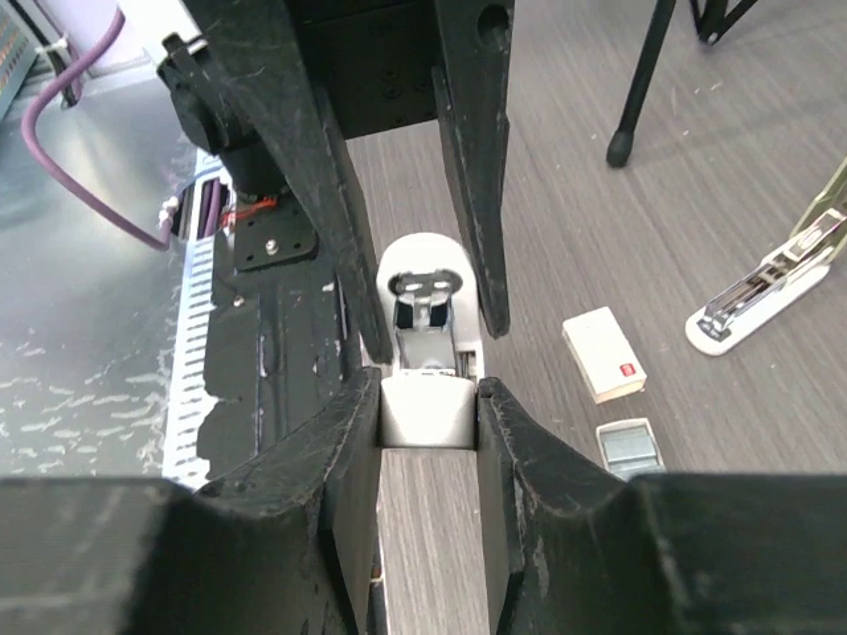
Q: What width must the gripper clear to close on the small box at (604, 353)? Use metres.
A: I'd say 0.033 metres.
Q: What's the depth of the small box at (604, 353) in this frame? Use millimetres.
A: 350 millimetres.
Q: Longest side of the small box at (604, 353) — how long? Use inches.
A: I'd say 2.2 inches.
